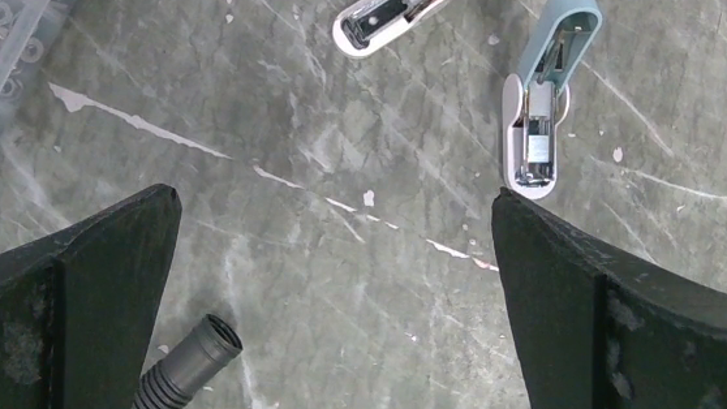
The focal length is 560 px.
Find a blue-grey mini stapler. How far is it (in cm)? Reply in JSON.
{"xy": [534, 87], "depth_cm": 29.2}
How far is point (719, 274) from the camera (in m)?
0.31
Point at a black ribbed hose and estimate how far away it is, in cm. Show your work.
Position in the image: (209, 348)
Edges: (158, 362), (191, 396)
Size in pixels = √((191 - 158)² + (396 - 362)²) = 47 px
Physical size ≈ 2.2 cm
Depth = focal length · physical size / size in pixels = 560 · 2.2 / 47 = 26.2 cm
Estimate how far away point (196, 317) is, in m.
0.29
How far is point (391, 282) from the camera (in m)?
0.30
